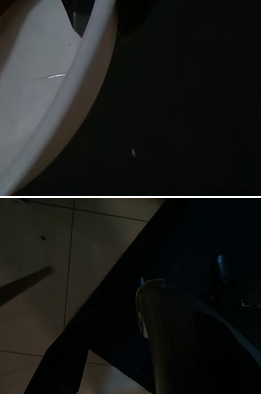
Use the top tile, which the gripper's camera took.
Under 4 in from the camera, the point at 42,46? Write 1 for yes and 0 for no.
0
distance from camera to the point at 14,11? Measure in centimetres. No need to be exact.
The depth is 13 cm.
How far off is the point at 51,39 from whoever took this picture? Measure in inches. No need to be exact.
I'd estimate 5 in.
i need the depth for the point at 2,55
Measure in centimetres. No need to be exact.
It's about 13 cm away.
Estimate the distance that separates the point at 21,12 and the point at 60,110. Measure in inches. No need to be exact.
Straight line: 3 in.
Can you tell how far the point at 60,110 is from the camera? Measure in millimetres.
64 mm from the camera.
